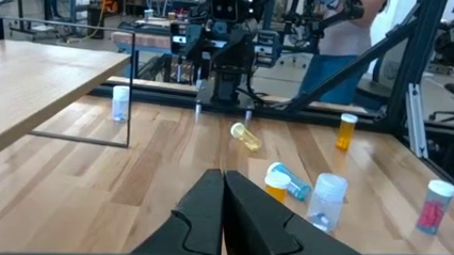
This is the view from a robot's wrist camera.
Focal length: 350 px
Q: Determine whether the white cap @ column 333, row 184 is narrower than 0.02 metres.
A: no
Q: I'd like the distance from the camera to the yellow bottle @ column 240, row 132.
A: 0.615 metres
